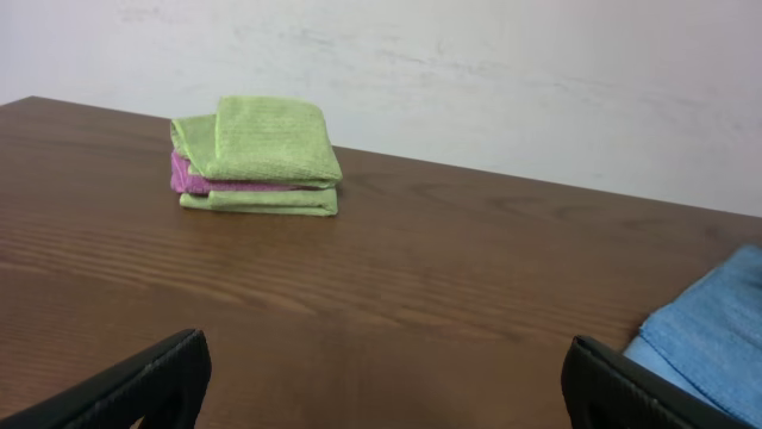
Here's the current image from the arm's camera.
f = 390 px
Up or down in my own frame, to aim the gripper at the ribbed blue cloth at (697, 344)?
down
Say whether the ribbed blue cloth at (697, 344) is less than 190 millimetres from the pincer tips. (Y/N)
N
